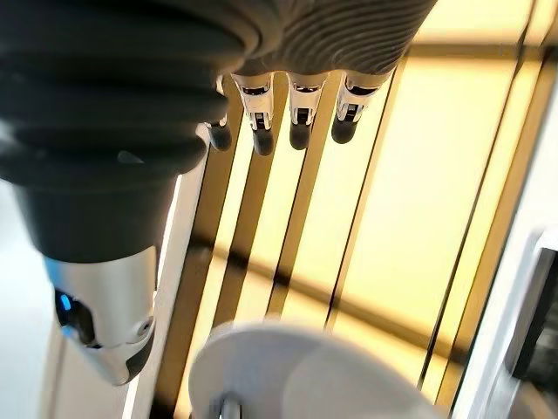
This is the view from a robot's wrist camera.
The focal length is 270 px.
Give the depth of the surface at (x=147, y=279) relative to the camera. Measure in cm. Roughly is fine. about 10 centimeters
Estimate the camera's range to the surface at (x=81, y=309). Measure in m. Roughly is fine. about 0.09 meters
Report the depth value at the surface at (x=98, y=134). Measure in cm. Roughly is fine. about 6 centimeters
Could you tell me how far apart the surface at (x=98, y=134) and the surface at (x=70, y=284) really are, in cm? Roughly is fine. about 5 centimeters
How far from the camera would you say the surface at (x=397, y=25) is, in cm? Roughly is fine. about 8 centimeters
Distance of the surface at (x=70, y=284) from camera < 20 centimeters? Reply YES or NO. YES
